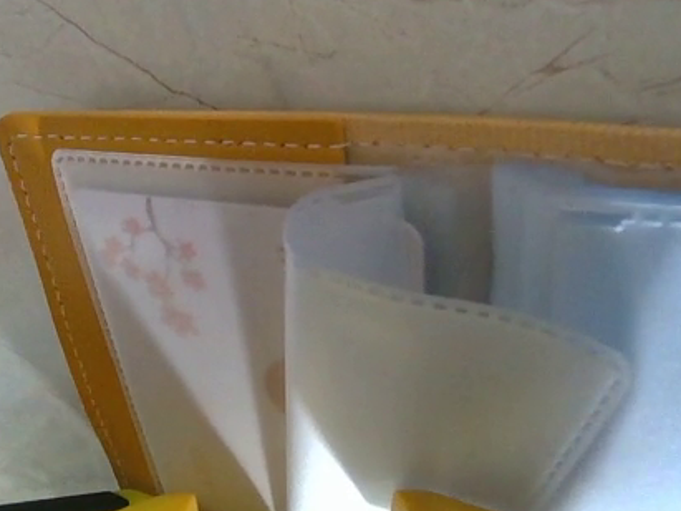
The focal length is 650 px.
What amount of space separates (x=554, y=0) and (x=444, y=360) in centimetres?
4.0

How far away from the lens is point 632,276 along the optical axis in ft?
0.221

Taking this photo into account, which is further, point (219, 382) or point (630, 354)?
point (219, 382)

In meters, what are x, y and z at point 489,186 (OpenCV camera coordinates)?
(0.016, -0.007, 0.072)

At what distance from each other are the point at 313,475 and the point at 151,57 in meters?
0.066

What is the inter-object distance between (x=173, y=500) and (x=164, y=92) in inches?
2.24

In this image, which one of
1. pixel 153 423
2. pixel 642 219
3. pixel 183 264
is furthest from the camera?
pixel 153 423

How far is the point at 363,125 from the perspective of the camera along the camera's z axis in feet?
0.248

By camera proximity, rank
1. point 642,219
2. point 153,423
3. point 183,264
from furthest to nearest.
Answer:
point 153,423, point 183,264, point 642,219

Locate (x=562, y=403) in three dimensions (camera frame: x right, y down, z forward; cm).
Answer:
(2.5, 1.7, 7.4)

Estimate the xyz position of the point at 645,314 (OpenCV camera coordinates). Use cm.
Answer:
(3.1, 0.6, 6.9)

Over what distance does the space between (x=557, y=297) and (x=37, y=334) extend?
0.370 feet

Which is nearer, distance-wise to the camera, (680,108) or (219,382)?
(680,108)

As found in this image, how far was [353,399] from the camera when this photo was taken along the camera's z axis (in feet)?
0.280

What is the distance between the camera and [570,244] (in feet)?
0.223

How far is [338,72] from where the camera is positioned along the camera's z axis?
0.260ft

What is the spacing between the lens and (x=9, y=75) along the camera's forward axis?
10.7 cm

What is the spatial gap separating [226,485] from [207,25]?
0.256 feet

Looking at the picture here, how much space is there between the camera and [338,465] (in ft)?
0.308

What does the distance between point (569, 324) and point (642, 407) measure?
0.013m

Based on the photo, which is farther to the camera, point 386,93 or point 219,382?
point 219,382

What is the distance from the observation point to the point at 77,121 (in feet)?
0.295

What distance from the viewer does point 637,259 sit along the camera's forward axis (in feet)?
0.218
